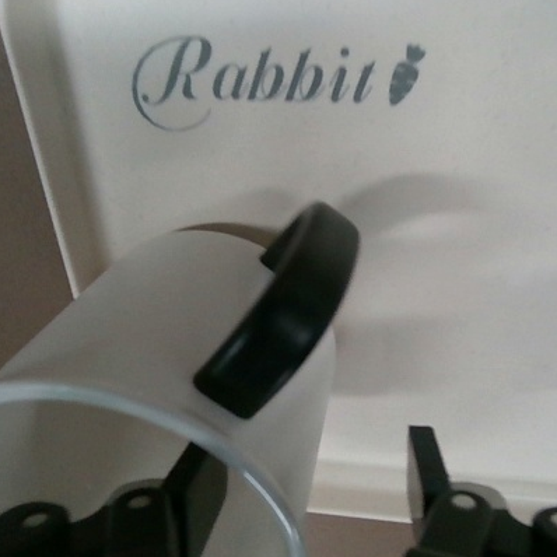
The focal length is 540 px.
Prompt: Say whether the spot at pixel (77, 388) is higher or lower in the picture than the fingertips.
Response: higher

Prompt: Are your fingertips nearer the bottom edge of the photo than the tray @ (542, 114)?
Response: yes

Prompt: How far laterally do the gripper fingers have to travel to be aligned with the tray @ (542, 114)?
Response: 6.5 cm to the right

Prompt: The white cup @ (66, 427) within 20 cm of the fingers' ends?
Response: yes

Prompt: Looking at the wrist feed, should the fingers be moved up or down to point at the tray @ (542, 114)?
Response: up

